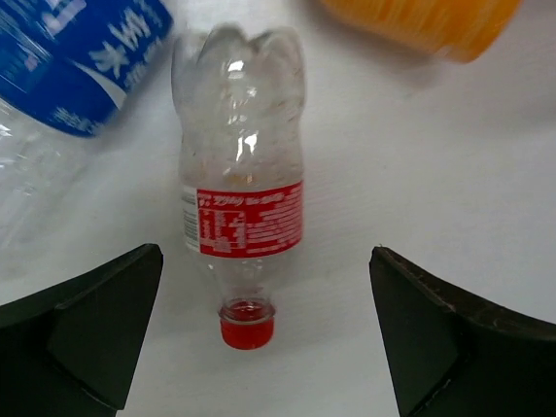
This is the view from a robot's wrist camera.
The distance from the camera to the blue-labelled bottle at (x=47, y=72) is 141mm.
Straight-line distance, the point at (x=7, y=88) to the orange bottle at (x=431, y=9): 169mm.
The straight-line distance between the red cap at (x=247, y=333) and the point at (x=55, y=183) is 133mm.
